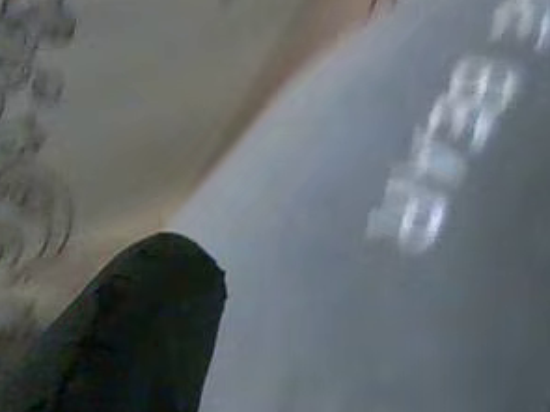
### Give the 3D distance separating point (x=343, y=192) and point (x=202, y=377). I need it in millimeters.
~122 millimeters

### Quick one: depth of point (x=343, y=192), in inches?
~8.4 inches

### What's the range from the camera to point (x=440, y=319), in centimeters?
~18.4 centimeters

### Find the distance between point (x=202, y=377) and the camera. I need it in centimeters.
~9.8 centimeters

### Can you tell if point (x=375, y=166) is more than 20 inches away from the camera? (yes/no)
no

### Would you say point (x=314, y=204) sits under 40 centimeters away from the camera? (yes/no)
yes

